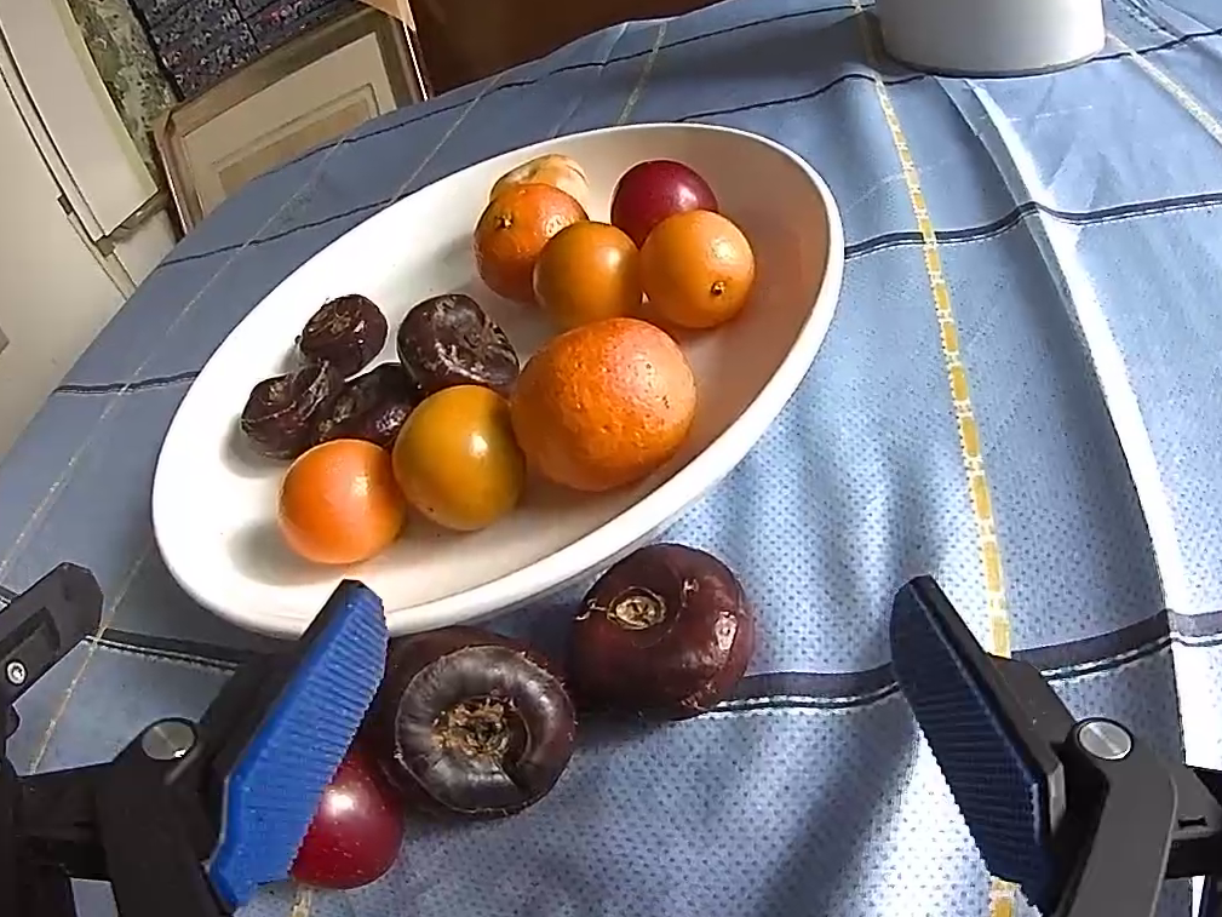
Would a ruler show the loose dark fruit as wider than 10 cm? -> No
The loose dark fruit — depth, in cm? Round it. -> 15 cm
In this picture, how far from the camera is the plate, in cm? Round it. -> 19 cm
